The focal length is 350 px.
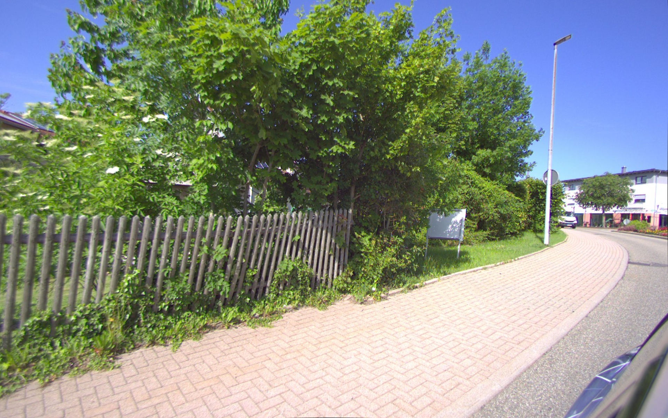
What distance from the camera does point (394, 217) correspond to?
6.10 metres

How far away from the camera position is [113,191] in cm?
357

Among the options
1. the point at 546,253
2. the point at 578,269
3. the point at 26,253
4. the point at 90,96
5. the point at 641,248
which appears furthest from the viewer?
the point at 641,248

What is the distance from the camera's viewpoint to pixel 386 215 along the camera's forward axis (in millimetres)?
5699

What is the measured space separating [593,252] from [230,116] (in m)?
13.2

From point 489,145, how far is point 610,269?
7543 millimetres

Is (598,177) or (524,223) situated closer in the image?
(524,223)

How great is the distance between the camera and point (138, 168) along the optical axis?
178 inches

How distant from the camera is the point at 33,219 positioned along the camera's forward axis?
11.4 feet

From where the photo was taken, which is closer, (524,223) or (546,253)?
(546,253)

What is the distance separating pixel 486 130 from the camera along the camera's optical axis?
14.8 meters

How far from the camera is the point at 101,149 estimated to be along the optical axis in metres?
3.92

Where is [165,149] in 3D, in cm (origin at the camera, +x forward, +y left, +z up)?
(360, 171, 56)

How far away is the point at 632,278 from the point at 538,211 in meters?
12.2

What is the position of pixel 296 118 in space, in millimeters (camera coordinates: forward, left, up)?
(4220, 398, 1021)

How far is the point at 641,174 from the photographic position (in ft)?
181

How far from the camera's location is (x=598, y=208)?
54822 millimetres

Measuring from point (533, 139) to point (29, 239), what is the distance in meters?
17.0

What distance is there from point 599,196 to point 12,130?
2616 inches

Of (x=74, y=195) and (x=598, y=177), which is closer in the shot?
(x=74, y=195)

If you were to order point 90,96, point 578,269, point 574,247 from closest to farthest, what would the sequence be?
1. point 90,96
2. point 578,269
3. point 574,247

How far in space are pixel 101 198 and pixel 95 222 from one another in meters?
0.42

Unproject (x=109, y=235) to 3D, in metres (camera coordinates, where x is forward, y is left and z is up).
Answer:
(3.16, 2.01, -0.27)
